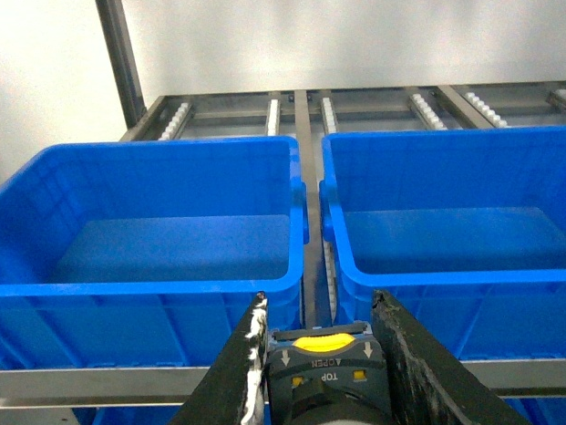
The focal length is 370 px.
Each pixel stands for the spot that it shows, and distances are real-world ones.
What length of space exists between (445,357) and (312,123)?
113.5cm

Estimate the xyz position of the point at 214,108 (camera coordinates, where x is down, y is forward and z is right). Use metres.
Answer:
(-0.336, 1.214, -0.221)

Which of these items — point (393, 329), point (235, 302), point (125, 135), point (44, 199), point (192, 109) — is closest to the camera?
point (393, 329)

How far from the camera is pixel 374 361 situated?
0.271ft

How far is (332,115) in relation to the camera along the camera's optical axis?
1.077 m

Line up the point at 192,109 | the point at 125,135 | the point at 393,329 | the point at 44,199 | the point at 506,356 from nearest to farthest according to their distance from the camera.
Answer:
1. the point at 393,329
2. the point at 506,356
3. the point at 44,199
4. the point at 125,135
5. the point at 192,109

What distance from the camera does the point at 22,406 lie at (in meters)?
0.457

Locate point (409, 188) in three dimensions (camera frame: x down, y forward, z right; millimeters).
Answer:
(-43, 651, 224)

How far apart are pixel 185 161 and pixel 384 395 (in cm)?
58.4

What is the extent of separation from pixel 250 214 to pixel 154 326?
316 millimetres

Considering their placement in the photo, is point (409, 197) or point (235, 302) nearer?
point (235, 302)

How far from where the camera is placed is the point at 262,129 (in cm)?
119.8

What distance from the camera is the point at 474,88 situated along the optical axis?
47.00 inches

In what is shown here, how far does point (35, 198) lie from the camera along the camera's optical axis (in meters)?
0.562

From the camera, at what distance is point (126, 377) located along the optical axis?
440 millimetres

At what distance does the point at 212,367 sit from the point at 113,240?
639mm

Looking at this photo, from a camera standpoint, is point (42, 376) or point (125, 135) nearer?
point (42, 376)

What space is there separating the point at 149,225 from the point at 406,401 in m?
0.651

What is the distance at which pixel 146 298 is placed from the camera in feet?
1.170

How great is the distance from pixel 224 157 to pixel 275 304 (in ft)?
1.040

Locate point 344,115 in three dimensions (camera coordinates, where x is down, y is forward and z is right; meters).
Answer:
(-0.314, 1.203, 0.198)

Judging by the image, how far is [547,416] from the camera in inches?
28.67

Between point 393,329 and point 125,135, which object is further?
point 125,135
